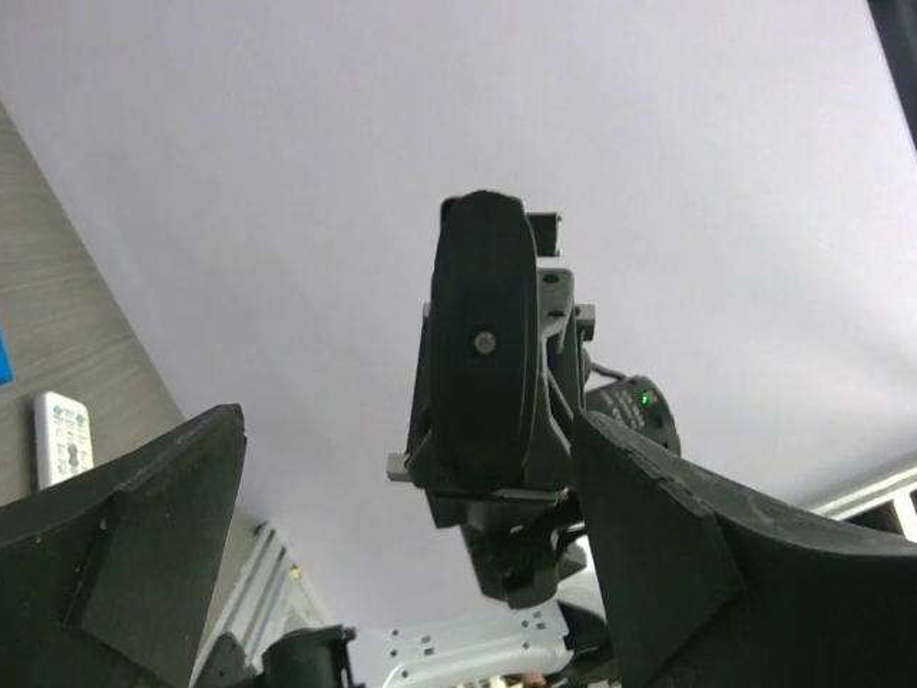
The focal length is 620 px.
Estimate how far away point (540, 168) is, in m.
0.735
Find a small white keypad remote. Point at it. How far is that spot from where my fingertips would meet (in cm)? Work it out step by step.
Where the fingertips would meet: at (403, 422), depth ≈ 14.9 cm
Small white keypad remote: at (63, 437), depth ≈ 51.3 cm
Ahead = object depth - fingertip depth = 51.3 - 14.9 = 36.4 cm
Right of the fingertips ≈ -29.1 cm
Down from the fingertips ≈ 5.9 cm
Total distance = √(ahead² + right² + down²) = √(36.4² + (-29.1)² + 5.9²) = 47.0 cm
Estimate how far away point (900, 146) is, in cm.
73.2
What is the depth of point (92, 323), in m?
0.668
